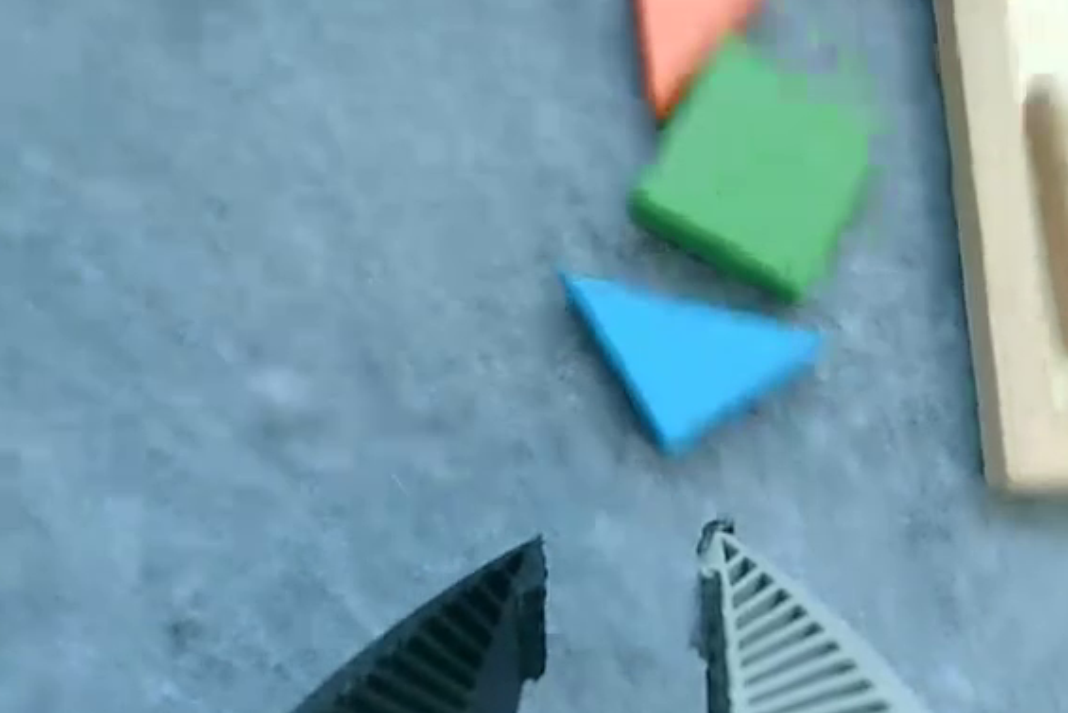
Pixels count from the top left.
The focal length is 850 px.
If a spotlight crossed the photo starting at the right edge, would it light the green square after or before lighting the centre? before
Suppose a camera move to centre the green square is too small. Which side of centre will the green square still be on, left or right? right
